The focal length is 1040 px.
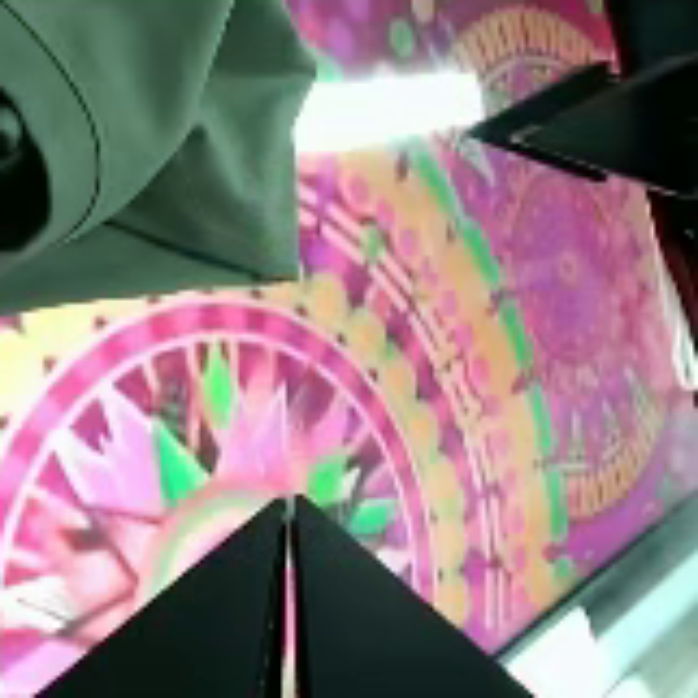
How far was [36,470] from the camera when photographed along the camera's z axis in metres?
0.447

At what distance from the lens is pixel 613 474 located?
2.660 feet

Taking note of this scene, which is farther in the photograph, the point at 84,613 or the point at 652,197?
the point at 652,197

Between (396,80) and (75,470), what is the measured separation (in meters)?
0.328

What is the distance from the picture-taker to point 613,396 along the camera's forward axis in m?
0.819

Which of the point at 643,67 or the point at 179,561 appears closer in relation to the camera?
the point at 179,561

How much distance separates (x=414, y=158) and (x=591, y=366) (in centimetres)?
24.0

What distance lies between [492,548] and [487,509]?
0.026 meters

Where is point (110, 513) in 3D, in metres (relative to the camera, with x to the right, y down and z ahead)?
(-0.110, 0.076, 0.473)

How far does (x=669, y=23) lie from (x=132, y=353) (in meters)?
0.514

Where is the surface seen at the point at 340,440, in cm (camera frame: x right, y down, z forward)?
(-0.5, 5.2, 58.9)

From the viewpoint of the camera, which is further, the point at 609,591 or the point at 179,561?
the point at 609,591

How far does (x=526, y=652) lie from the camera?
69.5cm

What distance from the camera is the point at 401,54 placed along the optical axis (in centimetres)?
65.6

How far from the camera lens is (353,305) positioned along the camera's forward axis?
23.85 inches

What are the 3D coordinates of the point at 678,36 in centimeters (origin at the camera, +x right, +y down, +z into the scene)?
(24.3, -23.1, 79.5)

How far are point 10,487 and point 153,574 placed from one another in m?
0.088

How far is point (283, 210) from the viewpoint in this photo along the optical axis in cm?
54.5

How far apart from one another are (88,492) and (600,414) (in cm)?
45.7

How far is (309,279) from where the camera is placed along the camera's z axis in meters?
0.581

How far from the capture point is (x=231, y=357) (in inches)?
21.01
